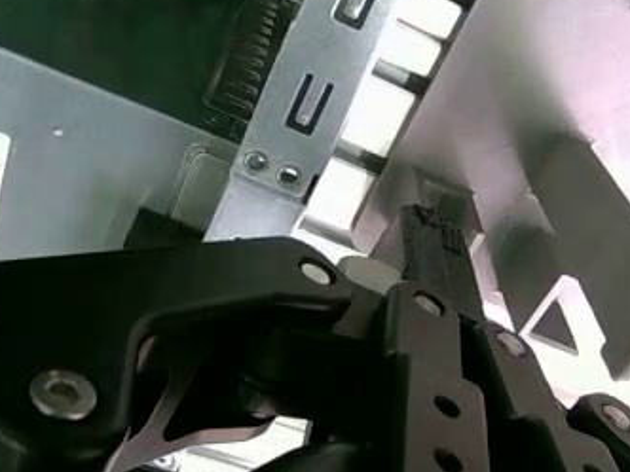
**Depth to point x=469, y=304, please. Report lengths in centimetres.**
about 13.5 cm

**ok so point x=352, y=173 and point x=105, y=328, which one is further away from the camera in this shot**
point x=352, y=173

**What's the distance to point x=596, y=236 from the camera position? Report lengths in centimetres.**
about 26.8 cm

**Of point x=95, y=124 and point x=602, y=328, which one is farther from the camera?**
point x=602, y=328

